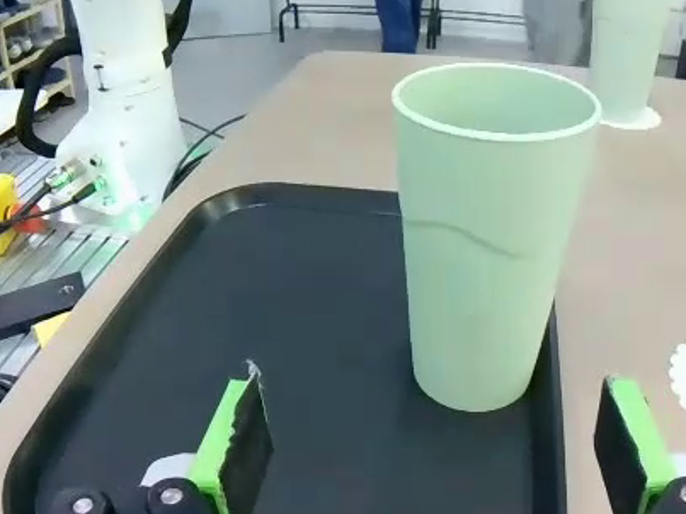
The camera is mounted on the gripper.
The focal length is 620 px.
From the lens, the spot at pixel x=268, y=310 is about 0.38 m away.
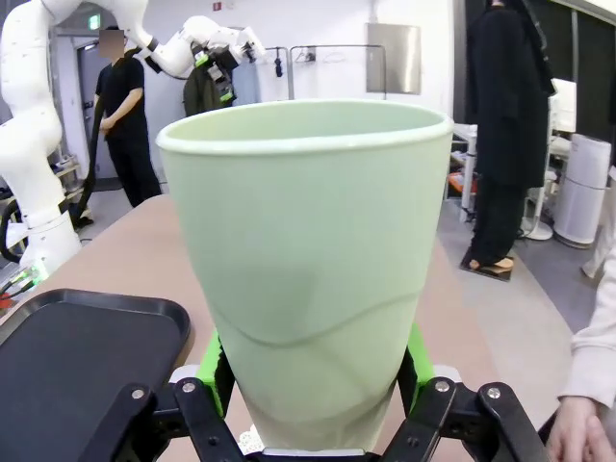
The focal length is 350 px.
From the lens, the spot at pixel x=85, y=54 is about 3.75 m away.
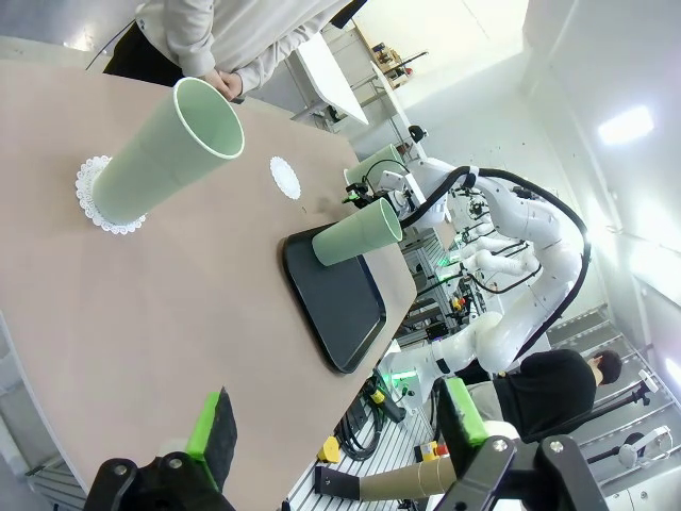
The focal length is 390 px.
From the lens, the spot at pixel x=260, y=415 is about 0.45 m away.
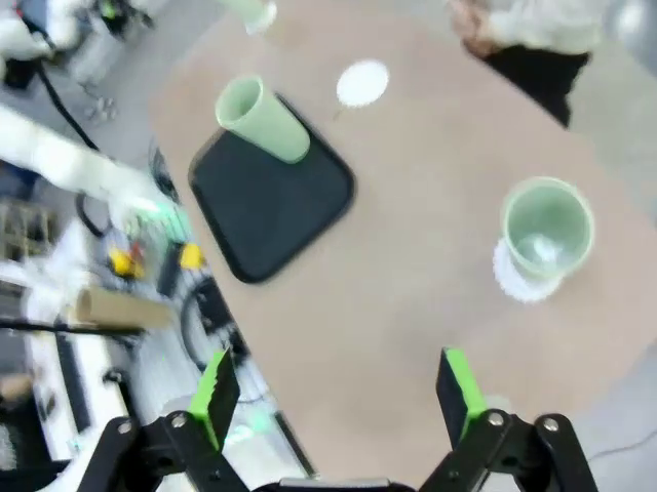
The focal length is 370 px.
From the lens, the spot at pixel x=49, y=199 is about 3.25 m away.
